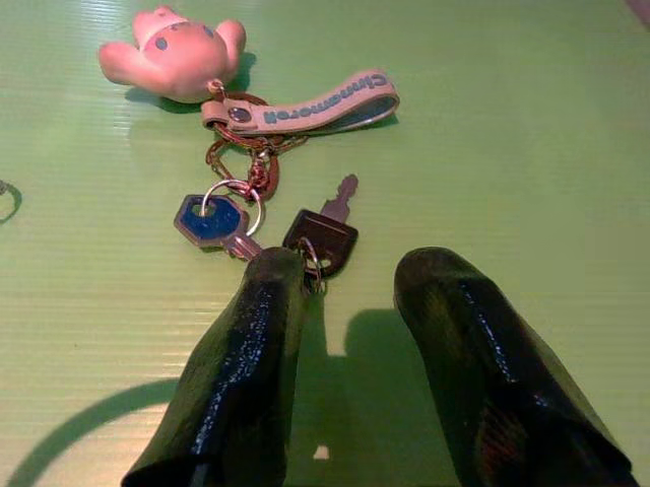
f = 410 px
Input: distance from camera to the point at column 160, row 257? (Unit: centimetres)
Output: 12.7cm
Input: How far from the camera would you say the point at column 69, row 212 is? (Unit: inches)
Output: 5.2in
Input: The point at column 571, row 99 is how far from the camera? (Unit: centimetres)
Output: 18.4cm
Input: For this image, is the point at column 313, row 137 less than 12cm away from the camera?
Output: No
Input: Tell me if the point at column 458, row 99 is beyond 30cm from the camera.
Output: No
